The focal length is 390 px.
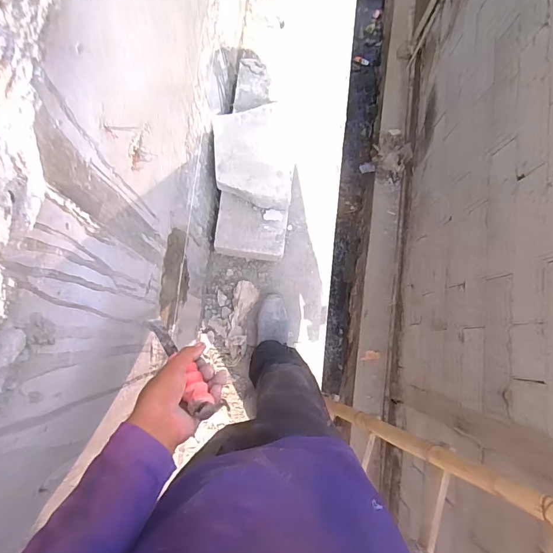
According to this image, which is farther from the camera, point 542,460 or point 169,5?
point 542,460

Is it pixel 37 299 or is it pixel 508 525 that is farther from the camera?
pixel 508 525

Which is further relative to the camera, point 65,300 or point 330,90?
point 330,90

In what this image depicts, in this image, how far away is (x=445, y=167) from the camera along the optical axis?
2268mm

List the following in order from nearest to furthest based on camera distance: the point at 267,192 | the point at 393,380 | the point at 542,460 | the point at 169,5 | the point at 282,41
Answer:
the point at 169,5 → the point at 267,192 → the point at 542,460 → the point at 282,41 → the point at 393,380

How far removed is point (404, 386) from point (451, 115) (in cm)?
166.3

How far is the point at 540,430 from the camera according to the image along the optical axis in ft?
4.095

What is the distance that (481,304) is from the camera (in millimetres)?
1726

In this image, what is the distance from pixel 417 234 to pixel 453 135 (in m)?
0.649

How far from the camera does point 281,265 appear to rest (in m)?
1.285

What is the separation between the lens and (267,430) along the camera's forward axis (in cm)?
59.0

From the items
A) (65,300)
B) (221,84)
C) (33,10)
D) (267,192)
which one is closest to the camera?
(33,10)

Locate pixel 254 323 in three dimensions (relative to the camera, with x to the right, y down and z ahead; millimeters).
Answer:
(-69, 146, 1218)

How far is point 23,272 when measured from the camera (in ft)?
1.118

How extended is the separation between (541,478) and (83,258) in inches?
56.88

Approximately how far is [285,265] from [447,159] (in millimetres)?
1507

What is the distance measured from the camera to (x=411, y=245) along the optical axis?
8.875 feet

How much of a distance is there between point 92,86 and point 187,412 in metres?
0.382

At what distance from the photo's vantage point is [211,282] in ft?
3.990

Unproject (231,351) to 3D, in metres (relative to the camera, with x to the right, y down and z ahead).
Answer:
(-0.133, 0.224, 1.154)

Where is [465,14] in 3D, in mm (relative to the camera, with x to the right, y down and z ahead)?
(1075, -1490, 2227)

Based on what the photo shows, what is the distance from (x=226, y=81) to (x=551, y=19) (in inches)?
48.69

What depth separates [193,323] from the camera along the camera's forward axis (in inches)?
40.41
